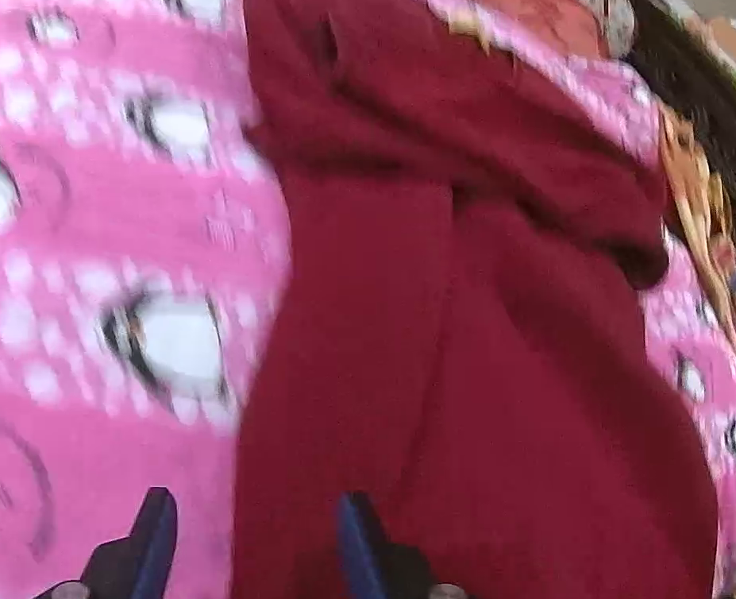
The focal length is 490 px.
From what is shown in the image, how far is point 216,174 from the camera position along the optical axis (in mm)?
249

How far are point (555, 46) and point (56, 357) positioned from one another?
104.7 centimetres

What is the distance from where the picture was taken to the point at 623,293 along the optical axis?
357mm

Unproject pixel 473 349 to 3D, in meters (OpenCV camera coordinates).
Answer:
(0.056, 0.025, 0.254)

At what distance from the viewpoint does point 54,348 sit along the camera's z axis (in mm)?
160

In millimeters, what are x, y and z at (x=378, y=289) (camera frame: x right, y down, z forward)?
(5, -5, 236)

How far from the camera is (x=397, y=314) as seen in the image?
231mm

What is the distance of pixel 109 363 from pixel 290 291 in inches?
3.49

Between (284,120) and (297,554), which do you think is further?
(284,120)

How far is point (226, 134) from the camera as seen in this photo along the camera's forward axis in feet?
0.88

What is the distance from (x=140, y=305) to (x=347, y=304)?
0.303 feet

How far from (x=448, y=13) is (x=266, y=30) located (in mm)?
247

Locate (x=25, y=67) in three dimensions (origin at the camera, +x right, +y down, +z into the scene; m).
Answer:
(-0.180, -0.145, 0.207)

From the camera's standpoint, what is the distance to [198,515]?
0.523ft

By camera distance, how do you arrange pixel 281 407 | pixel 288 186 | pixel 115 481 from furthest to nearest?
pixel 288 186
pixel 281 407
pixel 115 481

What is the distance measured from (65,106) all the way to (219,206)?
0.11 meters

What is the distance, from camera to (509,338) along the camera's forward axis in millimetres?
271

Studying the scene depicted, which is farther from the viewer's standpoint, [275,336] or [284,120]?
[284,120]

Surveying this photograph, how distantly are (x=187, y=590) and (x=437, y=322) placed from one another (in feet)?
0.54

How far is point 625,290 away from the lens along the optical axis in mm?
361

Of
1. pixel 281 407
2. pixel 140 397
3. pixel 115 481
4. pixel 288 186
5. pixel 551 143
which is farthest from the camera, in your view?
pixel 551 143

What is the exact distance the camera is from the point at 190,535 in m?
0.15

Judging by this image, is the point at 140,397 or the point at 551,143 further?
the point at 551,143
